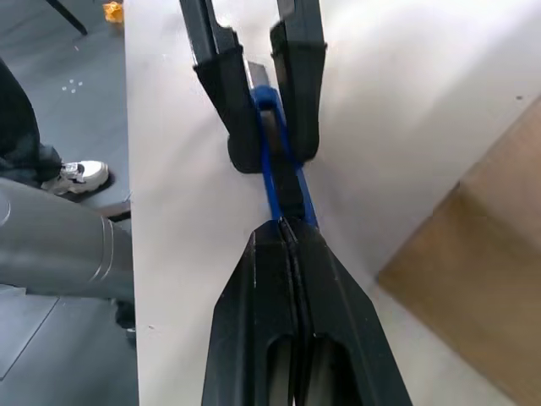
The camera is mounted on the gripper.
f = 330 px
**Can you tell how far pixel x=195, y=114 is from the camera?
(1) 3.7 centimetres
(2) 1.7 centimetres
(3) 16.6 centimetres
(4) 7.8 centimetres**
3

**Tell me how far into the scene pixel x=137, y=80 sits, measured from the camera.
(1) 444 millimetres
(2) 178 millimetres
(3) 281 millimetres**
2

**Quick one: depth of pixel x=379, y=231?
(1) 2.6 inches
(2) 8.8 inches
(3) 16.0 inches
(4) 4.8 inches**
4

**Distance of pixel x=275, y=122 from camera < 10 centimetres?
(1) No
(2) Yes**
1

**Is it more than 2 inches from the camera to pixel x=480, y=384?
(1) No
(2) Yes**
2

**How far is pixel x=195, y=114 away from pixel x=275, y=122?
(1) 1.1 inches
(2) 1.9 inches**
2

